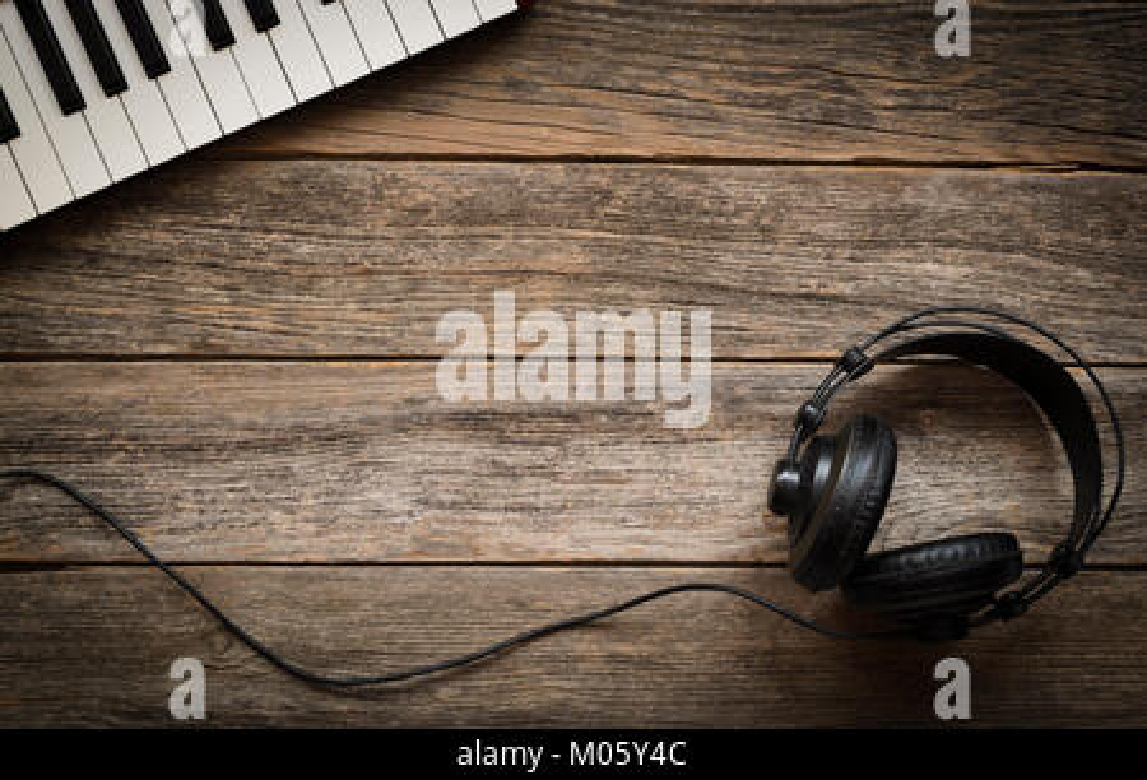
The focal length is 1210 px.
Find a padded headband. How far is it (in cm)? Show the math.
Pixel: (1036, 388)
Edge pixels: (893, 325), (1112, 513)
Size in pixels = √((1112 − 893)² + (513 − 325)²) = 289 px
Actual size ≈ 17.0 cm
Distance from the camera = focal length × actual size ÷ size in pixels = 1210 × 17.0 ÷ 289 = 71.2 cm
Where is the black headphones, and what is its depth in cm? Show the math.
Pixel: (867, 470)
Edge pixels: (799, 582), (1089, 368)
Size in pixels = √((1089 − 799)² + (582 − 368)²) = 360 px
Actual size ≈ 19.3 cm
Distance from the camera = focal length × actual size ÷ size in pixels = 1210 × 19.3 ÷ 360 = 64.9 cm
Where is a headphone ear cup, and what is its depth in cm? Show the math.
Pixel: (936, 577)
Edge pixels: (844, 595), (1023, 559)
Size in pixels = √((1023 − 844)² + (595 − 559)²) = 183 px
Actual size ≈ 9.6 cm
Distance from the camera = focal length × actual size ÷ size in pixels = 1210 × 9.6 ÷ 183 = 63.5 cm
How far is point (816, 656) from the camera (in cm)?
74.0
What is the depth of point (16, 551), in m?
0.739
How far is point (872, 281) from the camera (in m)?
0.752
